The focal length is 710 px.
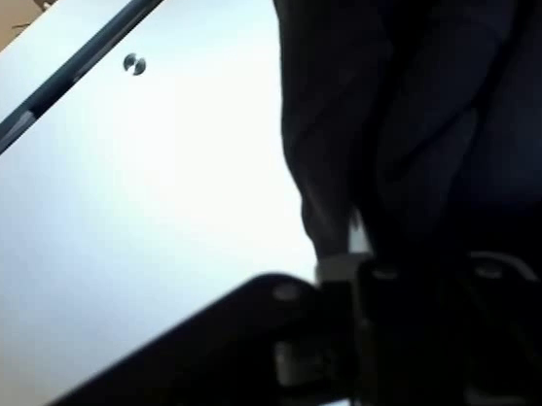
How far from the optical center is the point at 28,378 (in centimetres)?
153.8

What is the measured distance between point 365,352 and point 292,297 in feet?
0.073

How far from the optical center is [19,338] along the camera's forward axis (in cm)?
153.8

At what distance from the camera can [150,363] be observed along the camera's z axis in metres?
0.104

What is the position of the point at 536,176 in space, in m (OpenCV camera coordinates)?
(0.061, -0.006, 0.163)

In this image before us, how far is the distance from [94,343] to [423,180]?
1509 mm

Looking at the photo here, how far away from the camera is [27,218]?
5.134ft

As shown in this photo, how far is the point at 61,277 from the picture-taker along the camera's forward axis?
1571mm

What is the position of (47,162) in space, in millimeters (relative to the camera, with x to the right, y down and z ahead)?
(-498, -91, 1588)

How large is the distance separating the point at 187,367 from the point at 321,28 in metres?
0.092

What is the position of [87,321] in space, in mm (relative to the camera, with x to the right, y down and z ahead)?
(-403, 259, 1576)

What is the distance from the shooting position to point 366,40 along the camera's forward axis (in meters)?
0.163

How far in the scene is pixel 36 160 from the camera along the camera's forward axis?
1583 millimetres

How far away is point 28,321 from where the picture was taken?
154.6 centimetres

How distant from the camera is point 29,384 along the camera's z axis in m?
1.537
